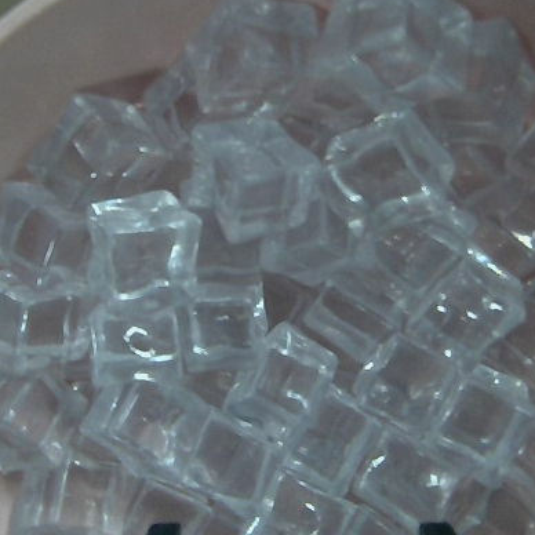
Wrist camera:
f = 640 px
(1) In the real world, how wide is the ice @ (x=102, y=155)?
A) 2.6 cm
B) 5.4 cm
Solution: A) 2.6 cm
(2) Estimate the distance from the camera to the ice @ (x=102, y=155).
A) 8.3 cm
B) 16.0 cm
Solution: B) 16.0 cm
